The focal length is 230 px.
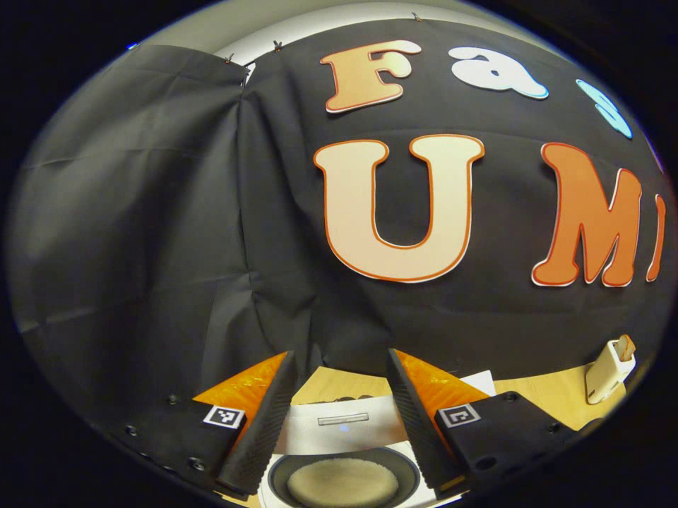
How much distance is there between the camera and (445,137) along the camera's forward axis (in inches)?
13.14

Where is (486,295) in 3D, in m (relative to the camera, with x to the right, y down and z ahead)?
(0.291, 0.092, 0.370)

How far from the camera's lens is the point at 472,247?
36.4cm

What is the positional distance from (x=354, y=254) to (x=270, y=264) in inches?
10.35

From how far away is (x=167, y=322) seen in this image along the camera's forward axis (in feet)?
1.38

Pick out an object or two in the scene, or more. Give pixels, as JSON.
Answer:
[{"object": "white toaster", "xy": [608, 370]}, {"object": "rice cooker", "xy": [343, 427]}]

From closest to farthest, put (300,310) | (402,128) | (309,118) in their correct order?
(402,128) → (309,118) → (300,310)

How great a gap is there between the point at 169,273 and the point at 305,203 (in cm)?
40.2

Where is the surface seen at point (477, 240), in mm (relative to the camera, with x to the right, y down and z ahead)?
(251, -29, 356)

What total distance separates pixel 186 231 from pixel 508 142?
0.75 meters

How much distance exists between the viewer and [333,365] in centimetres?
71.1

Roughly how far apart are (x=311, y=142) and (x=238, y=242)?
36.5 cm

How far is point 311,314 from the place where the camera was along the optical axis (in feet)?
2.27

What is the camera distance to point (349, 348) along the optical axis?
619mm

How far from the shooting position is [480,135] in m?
0.30

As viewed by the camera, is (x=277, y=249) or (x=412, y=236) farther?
(x=277, y=249)

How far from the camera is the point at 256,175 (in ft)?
1.94

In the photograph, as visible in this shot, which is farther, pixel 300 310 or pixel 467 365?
pixel 300 310
